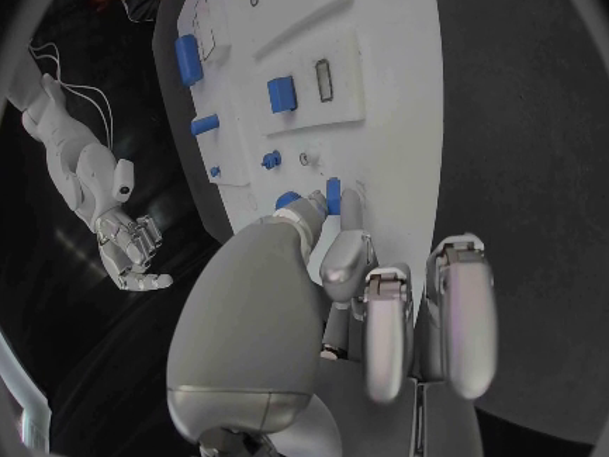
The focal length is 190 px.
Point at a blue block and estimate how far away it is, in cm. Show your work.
Location: (283, 94)
Edge pixels: (279, 77), (285, 110)
Size in pixels = √((285 - 279)² + (110 - 77)²) = 34 px
Real size ≈ 2.2 cm
Distance from the camera = focal length · real size / size in pixels = 190 · 2.2 / 34 = 12.3 cm
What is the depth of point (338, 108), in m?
0.122
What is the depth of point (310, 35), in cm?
11.1
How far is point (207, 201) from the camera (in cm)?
46.4
